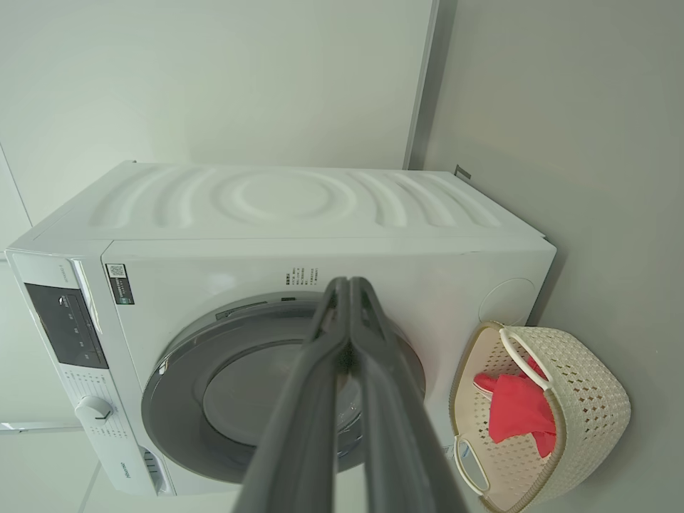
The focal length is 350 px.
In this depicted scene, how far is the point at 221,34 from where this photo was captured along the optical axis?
0.892m

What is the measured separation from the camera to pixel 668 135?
421 mm

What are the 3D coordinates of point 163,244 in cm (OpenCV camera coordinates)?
(-22.4, -1.6, 43.6)

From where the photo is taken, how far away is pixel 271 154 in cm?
103.3

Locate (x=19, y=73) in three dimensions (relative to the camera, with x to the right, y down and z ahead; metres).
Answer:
(-0.760, -0.435, 0.810)

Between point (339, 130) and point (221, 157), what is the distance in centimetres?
34.2

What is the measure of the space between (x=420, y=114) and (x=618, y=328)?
2.633ft

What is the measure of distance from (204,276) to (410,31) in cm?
86.7

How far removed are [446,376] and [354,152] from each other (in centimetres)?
71.0

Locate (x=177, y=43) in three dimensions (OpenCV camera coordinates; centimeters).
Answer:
(-39.5, -51.2, 86.1)

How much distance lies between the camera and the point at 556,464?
0.391 metres

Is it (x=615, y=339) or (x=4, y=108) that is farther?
(x=4, y=108)

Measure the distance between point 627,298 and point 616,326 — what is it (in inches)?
1.71

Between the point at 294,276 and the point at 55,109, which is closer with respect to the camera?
the point at 294,276

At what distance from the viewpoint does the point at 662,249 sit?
43.1 cm

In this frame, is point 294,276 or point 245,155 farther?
point 245,155

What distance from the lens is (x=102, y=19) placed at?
79.8cm

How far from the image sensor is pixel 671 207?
42.2 centimetres

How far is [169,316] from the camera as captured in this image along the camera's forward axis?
49.1 centimetres

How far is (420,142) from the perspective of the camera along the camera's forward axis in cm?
111.8

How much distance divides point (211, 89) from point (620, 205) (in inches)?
36.61
